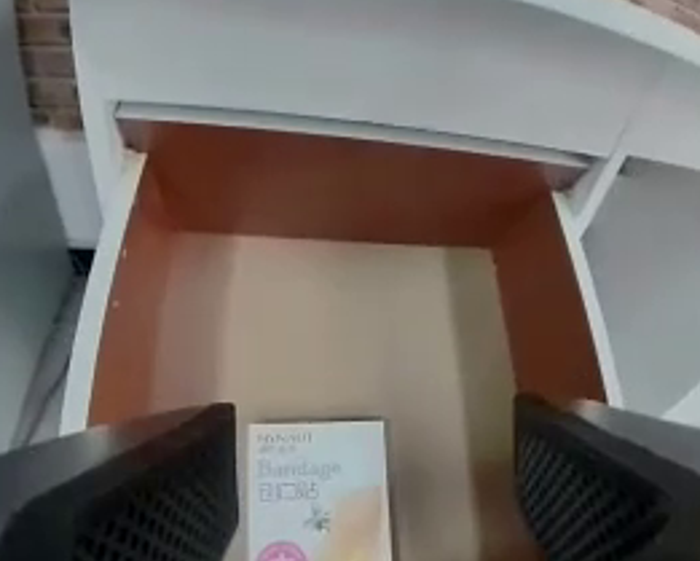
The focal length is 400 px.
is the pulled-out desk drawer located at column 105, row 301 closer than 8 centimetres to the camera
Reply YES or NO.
NO
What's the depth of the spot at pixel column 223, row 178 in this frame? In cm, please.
25.5
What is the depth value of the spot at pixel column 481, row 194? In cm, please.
27.3
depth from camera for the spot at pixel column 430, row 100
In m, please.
0.192
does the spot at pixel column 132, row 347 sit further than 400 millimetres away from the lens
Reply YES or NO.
NO
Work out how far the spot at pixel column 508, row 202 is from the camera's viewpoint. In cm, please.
28.3
